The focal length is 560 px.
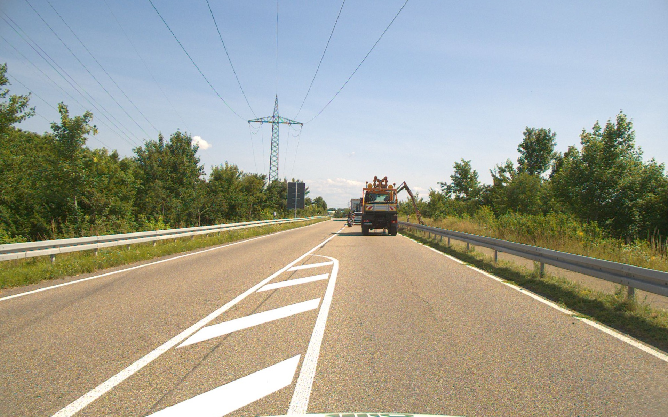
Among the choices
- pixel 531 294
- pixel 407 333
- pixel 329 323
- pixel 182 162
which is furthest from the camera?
pixel 182 162

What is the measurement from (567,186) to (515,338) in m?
26.0

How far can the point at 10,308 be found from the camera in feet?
28.1

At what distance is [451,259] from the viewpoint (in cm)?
1790

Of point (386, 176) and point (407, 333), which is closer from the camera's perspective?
point (407, 333)

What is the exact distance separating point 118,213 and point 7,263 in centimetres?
2111

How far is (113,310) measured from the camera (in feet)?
27.7

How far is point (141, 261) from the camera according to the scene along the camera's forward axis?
15.9m

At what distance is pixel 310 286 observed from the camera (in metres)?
11.4

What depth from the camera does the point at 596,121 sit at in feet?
101

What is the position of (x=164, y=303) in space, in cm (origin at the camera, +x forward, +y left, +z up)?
(910, 283, -153)

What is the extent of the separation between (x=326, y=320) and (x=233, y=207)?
4904 cm

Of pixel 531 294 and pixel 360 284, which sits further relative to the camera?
pixel 360 284

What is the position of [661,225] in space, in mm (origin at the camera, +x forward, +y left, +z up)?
(26437, -15182, -927)

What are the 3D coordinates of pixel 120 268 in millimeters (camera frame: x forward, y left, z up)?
(14207, 5543, -1536)

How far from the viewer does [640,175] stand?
1187 inches

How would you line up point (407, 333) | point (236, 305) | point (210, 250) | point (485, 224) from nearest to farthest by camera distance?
point (407, 333), point (236, 305), point (210, 250), point (485, 224)

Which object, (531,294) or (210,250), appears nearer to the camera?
(531,294)

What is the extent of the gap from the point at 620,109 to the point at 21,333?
27.7 m

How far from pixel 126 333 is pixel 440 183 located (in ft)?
173

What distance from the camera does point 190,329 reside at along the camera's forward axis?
7140 mm

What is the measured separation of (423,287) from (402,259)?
6672 mm

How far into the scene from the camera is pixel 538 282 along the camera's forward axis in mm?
11513
